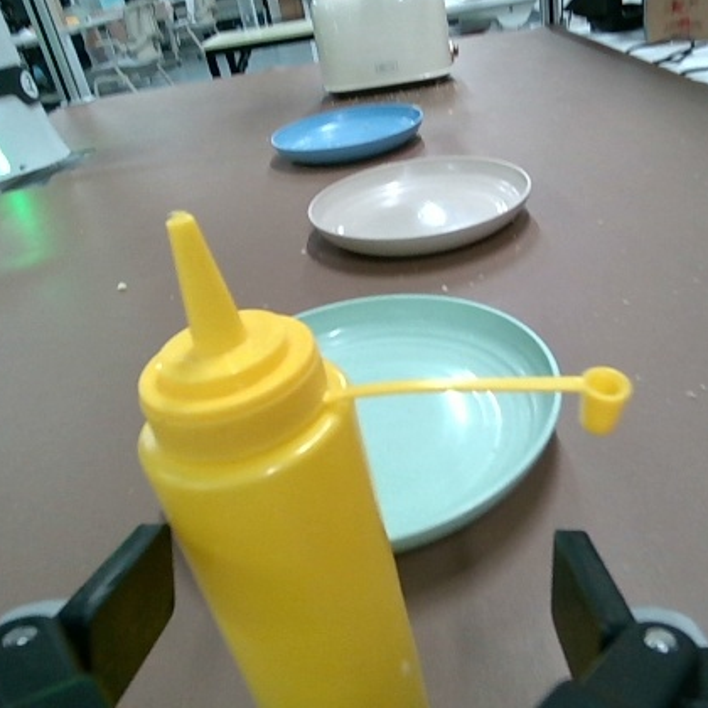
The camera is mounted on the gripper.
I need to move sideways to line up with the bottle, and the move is 0.016 meters to the left.
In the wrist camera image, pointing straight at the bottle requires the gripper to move up.
